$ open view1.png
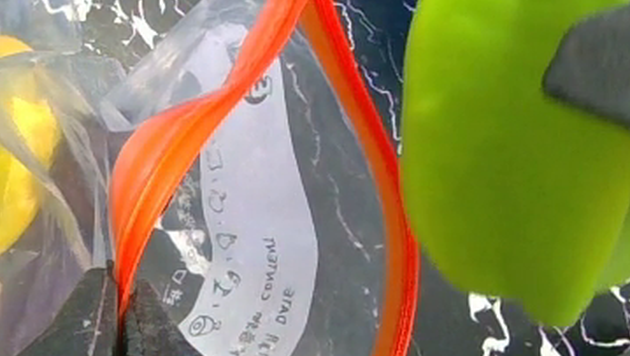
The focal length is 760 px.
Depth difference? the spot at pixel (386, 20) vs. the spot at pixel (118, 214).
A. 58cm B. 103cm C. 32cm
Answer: C.
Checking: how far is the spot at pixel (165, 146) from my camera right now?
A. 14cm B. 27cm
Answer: A.
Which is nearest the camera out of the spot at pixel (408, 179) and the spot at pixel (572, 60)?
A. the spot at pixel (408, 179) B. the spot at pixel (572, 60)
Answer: B.
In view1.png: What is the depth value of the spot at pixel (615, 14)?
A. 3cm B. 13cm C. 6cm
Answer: B.
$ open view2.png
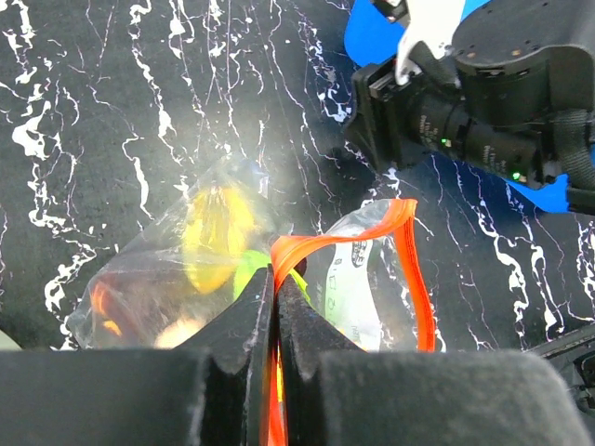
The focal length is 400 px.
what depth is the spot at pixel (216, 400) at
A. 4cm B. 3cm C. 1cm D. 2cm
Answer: A.
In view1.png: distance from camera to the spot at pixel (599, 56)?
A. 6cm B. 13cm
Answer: B.
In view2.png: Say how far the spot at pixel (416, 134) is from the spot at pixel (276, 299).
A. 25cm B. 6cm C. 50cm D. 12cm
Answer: A.
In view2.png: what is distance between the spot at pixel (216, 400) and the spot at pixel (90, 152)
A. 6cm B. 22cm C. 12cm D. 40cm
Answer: D.
